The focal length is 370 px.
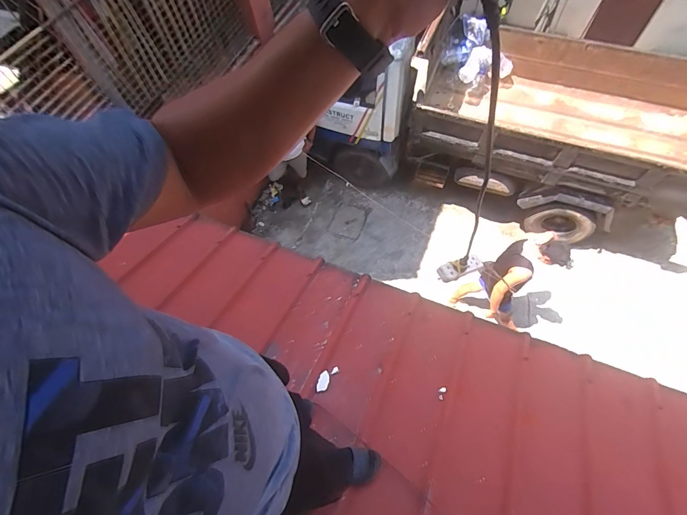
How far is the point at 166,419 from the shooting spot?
0.943 feet

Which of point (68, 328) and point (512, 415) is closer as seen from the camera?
point (68, 328)

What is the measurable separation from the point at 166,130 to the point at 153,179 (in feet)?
0.193

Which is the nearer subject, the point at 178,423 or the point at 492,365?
the point at 178,423

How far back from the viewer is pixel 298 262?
75.86 inches

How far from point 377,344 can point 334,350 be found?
0.196 metres

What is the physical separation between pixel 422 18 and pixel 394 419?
141.4 cm

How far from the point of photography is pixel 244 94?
0.307 meters

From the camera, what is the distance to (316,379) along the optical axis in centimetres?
149.7

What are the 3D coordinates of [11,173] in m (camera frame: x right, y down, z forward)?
(-0.200, -0.051, 0.222)

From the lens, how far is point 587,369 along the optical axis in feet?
5.289

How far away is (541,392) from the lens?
149.9cm

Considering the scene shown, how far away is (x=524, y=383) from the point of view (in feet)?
5.009

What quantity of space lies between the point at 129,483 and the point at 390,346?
144.8cm

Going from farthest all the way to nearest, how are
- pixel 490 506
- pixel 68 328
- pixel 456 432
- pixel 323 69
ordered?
pixel 456 432, pixel 490 506, pixel 323 69, pixel 68 328

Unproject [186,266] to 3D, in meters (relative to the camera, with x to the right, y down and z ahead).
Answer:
(-0.761, 0.043, 1.784)

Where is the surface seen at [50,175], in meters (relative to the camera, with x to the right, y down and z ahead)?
(-0.193, -0.054, 0.242)

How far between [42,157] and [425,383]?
150.8cm

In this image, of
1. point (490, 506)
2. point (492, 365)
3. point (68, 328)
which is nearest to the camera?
point (68, 328)

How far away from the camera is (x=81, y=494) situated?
8.14 inches

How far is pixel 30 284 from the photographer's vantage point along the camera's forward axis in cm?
20.4

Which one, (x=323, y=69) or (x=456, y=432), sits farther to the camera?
(x=456, y=432)

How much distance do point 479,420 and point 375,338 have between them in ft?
1.700
